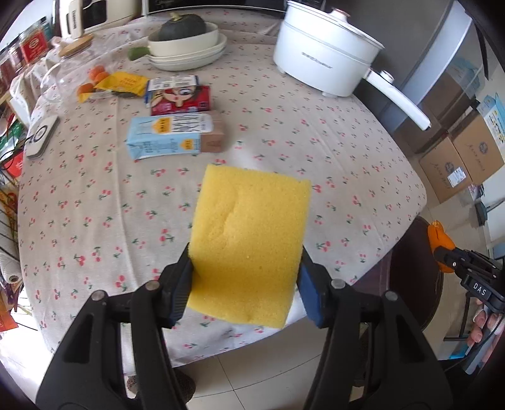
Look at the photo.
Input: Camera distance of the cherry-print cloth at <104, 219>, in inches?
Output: 7 in
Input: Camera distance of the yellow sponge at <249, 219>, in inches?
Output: 4 in
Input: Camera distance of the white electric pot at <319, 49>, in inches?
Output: 10 in
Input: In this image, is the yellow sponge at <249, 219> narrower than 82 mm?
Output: yes
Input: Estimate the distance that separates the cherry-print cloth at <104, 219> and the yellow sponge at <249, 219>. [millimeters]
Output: 186 mm
